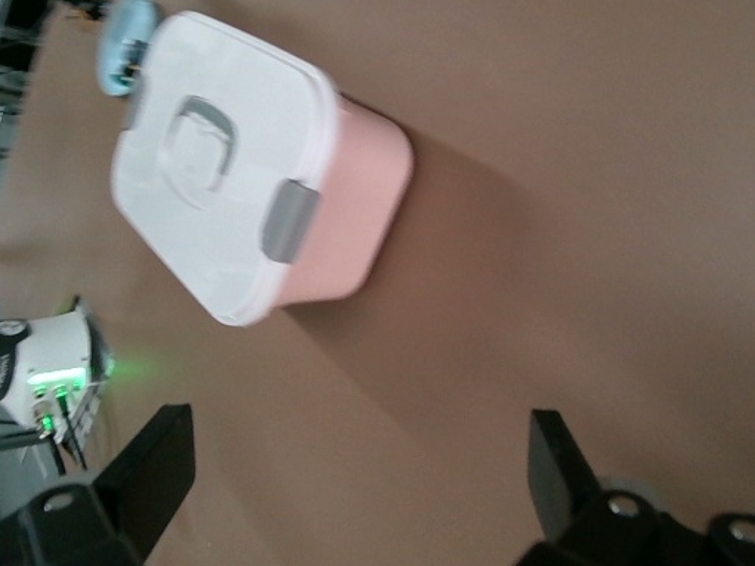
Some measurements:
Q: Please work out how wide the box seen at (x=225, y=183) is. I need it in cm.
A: 23.5 centimetres
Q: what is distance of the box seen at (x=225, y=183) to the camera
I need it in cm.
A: 51.3 centimetres
